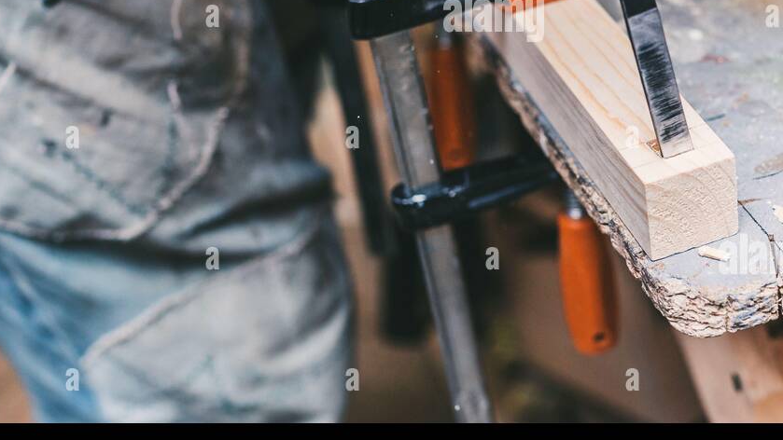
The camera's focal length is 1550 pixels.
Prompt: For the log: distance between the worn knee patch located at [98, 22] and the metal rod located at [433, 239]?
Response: Approximately 201 mm

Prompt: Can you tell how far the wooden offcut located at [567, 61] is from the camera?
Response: Approximately 699 mm

